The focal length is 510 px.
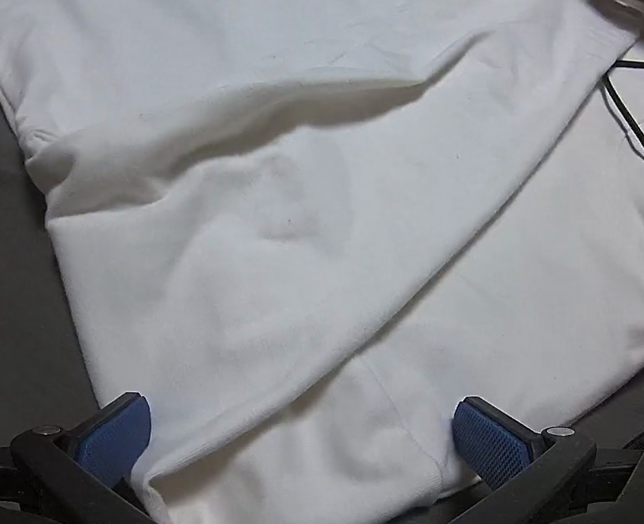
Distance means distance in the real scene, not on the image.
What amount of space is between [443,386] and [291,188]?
0.299ft

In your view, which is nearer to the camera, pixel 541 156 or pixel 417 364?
pixel 417 364

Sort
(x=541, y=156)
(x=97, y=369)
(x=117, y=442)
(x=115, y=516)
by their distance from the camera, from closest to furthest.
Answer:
(x=115, y=516), (x=117, y=442), (x=97, y=369), (x=541, y=156)

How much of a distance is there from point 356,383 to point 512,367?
51mm

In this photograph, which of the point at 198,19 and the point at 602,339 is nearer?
the point at 602,339

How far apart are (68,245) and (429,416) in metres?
0.14

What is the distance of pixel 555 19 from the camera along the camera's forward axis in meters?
0.28

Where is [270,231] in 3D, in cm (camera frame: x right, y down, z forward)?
(-1.8, -1.1, 17.6)

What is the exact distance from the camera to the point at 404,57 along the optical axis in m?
0.24

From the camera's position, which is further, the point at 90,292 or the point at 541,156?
the point at 541,156

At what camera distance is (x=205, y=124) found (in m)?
0.19

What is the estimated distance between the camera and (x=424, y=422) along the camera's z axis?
14.2 centimetres

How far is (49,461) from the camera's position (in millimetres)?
78

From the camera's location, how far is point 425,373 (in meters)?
0.15

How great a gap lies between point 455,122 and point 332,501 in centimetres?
16.4

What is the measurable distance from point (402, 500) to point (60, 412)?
11.2cm

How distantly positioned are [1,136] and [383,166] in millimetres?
188

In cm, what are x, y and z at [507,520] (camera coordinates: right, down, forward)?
(2.8, 3.8, 6.5)

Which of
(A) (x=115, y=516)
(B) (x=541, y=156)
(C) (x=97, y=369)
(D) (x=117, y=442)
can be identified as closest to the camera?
(A) (x=115, y=516)

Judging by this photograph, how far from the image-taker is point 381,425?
5.56 inches

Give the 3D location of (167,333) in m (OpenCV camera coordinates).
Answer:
(-0.049, 0.023, 0.155)

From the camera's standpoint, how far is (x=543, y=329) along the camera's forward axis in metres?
0.16

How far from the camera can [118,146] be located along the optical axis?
0.586 ft
